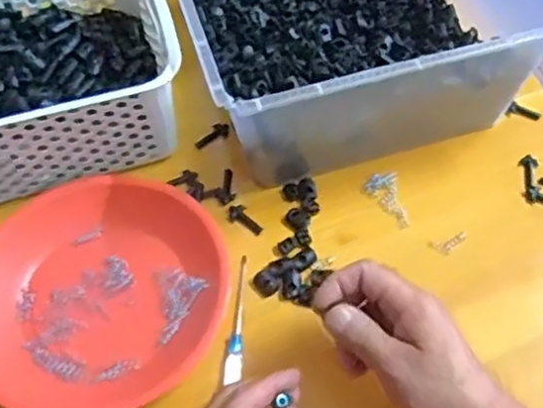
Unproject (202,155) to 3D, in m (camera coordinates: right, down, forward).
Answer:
(-0.062, -0.045, 0.611)

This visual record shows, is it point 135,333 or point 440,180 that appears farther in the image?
point 440,180

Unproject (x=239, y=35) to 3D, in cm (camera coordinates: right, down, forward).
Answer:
(-2.8, -16.0, 62.0)

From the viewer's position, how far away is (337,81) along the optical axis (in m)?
0.46

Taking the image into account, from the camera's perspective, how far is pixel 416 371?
0.39 meters

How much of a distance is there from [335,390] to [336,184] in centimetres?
18.0

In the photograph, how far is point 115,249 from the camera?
1.813 ft

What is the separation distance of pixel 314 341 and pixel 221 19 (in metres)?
0.32

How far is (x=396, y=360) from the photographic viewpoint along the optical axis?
0.39 m

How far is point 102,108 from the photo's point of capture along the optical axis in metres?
0.51

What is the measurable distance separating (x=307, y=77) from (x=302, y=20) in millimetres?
102

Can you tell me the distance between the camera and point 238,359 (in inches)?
19.49

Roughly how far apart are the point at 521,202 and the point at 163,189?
312 mm

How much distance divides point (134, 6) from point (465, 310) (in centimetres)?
42.6

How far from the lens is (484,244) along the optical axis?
54.4 cm

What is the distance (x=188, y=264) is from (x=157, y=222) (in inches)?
1.75

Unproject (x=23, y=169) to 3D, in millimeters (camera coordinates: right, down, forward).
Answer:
(-199, -28, 553)

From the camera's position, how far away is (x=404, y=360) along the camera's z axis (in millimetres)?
391

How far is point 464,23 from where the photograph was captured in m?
0.64

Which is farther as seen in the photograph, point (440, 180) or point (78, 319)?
point (440, 180)
